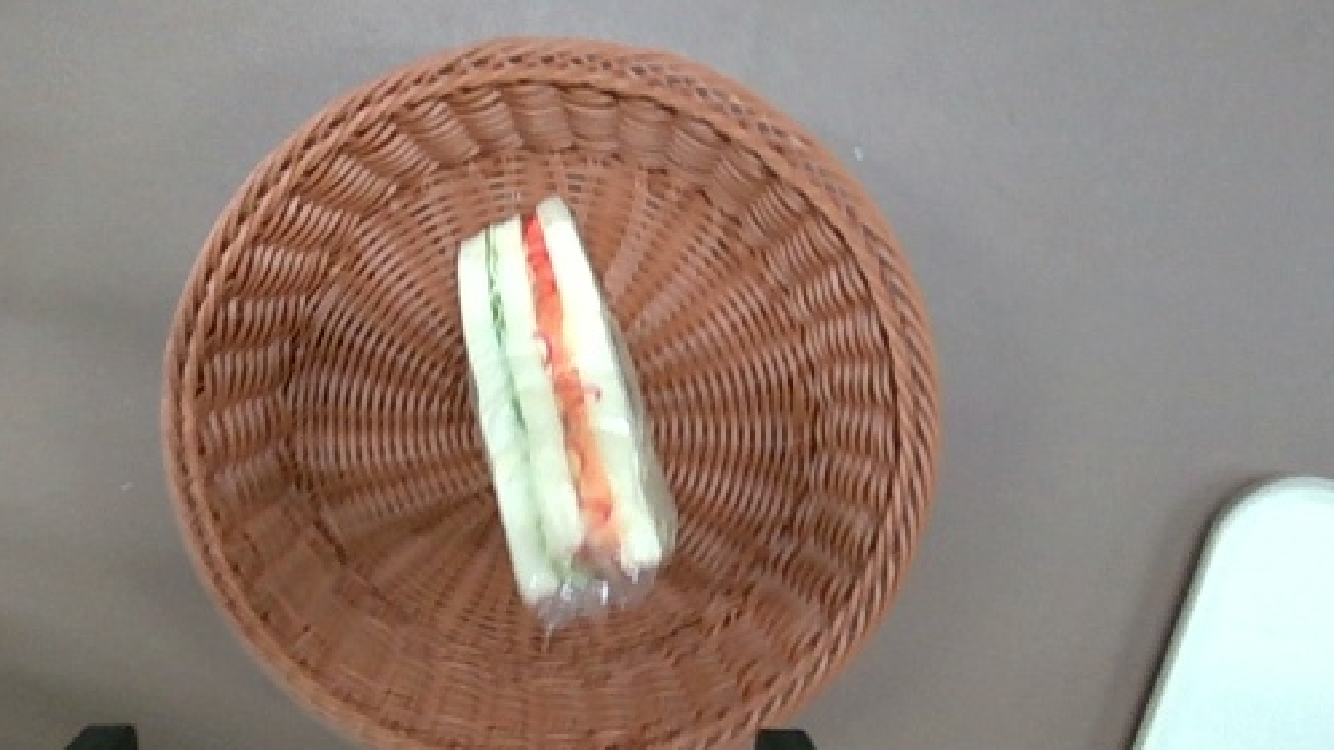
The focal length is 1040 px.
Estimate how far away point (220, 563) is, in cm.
40.8
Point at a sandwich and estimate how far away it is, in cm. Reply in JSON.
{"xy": [569, 424], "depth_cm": 34.2}
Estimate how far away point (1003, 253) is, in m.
0.42
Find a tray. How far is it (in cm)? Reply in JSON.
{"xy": [1276, 745], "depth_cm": 46.4}
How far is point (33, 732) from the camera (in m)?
0.49
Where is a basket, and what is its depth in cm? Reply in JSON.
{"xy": [312, 424], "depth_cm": 44.0}
